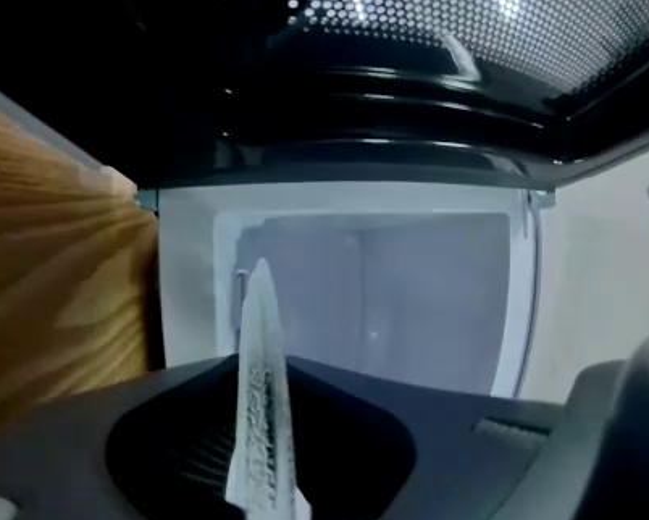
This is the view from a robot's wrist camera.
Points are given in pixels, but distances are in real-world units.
[INFO] measured distance point x=176, y=194 to point x=94, y=273: 4.6 centimeters
[INFO] viewer distance to point x=333, y=391: 7.7 centimeters
[INFO] point x=333, y=391 to point x=79, y=267 dist: 9.6 centimeters
[INFO] point x=176, y=194 z-depth: 8.5 centimeters
[INFO] point x=160, y=207 distance to camera: 8.4 centimeters
[INFO] direct distance point x=96, y=297–point x=288, y=440: 9.2 centimeters
[INFO] lens-to-point x=96, y=297 distance: 6.4 centimeters
[INFO] closer one (point x=94, y=273, point x=288, y=440): point x=94, y=273
